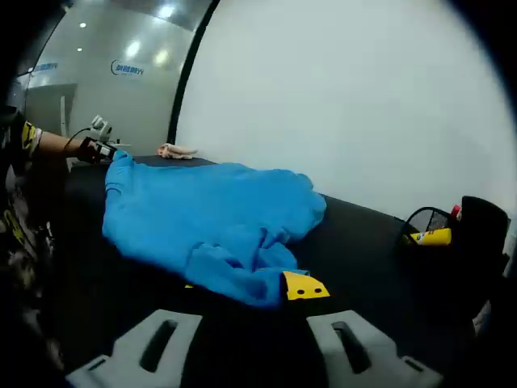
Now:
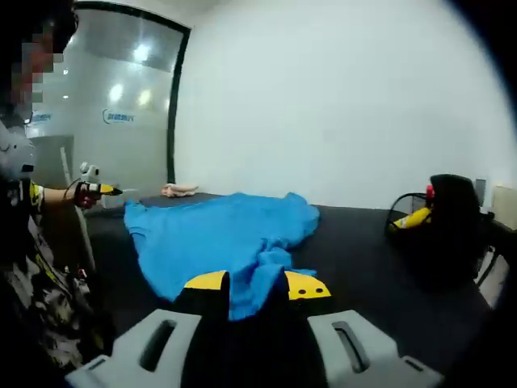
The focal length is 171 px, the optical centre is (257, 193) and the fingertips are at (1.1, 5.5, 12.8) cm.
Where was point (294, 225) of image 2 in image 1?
[298, 213]
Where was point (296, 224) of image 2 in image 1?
[301, 212]
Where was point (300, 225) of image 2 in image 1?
[305, 214]
